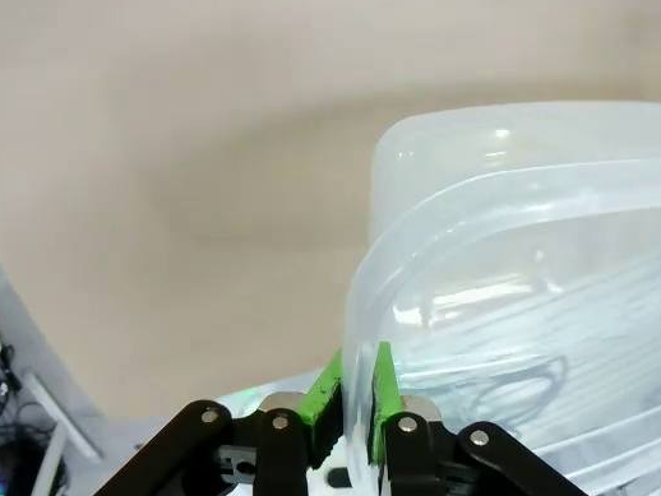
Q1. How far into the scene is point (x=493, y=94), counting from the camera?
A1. 29.5 centimetres

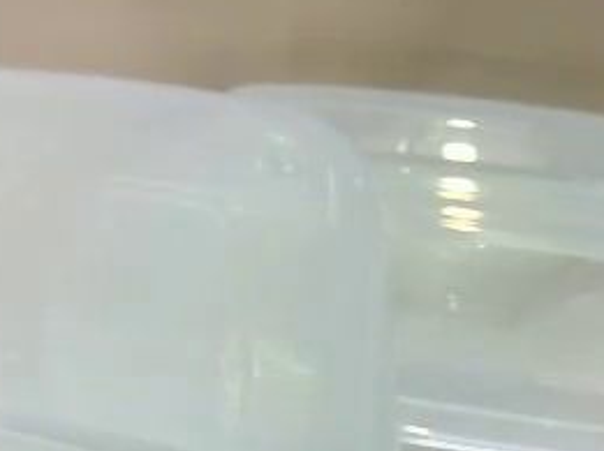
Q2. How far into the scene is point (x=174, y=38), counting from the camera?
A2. 26.7 centimetres

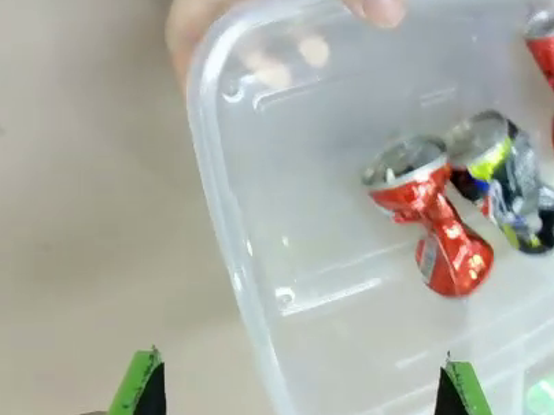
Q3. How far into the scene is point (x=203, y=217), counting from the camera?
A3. 38.0 centimetres

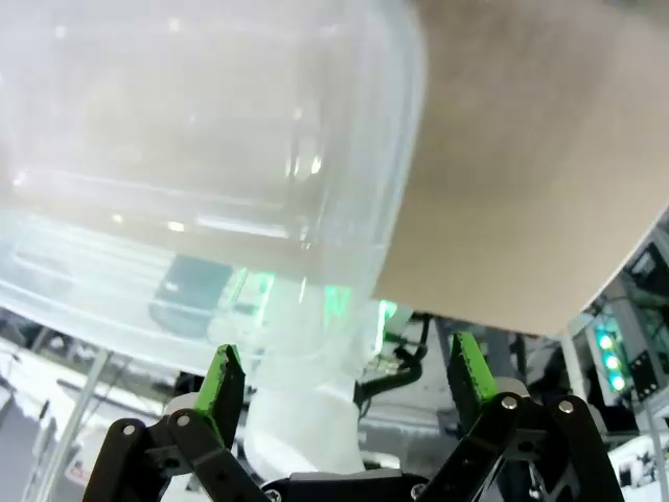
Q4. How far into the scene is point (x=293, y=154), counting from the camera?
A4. 21.0 centimetres

